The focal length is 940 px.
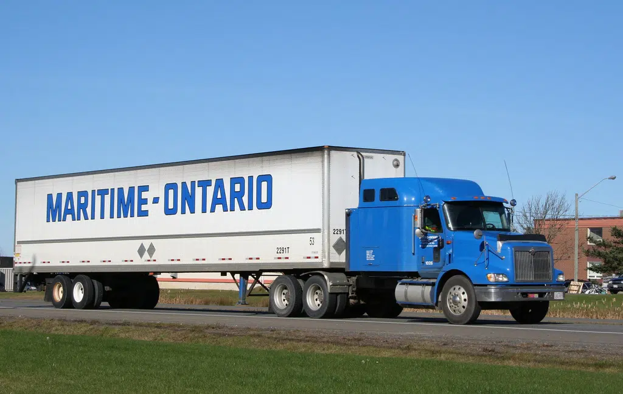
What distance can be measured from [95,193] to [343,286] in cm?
1086

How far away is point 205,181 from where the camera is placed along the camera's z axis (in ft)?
90.2

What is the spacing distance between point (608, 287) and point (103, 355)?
6996 centimetres

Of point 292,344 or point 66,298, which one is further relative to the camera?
point 66,298

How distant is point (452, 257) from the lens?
21.7 meters

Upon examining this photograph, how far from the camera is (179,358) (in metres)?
13.4

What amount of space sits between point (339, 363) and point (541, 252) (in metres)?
9.94

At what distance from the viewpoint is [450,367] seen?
12344 millimetres

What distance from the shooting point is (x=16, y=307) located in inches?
1283

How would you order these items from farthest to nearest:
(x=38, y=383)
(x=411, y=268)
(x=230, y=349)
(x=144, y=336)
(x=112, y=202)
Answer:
1. (x=112, y=202)
2. (x=411, y=268)
3. (x=144, y=336)
4. (x=230, y=349)
5. (x=38, y=383)

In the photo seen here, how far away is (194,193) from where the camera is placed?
2780 centimetres

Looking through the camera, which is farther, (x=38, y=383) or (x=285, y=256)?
(x=285, y=256)

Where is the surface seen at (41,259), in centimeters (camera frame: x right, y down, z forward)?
(-943, 217, 3275)

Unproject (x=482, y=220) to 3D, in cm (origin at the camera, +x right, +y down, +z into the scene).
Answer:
(404, 55, 2220)

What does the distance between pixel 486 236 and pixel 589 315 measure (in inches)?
414

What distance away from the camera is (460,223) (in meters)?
22.0

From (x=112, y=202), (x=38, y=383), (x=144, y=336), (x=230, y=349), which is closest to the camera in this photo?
(x=38, y=383)

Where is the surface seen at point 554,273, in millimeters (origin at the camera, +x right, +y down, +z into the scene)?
(5623, 1759, 21672)

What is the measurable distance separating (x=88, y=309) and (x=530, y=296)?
1561cm

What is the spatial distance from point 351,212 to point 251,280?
454 centimetres

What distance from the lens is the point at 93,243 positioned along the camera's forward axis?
30953 millimetres

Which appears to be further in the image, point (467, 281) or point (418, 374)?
point (467, 281)

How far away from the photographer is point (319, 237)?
24.2 metres
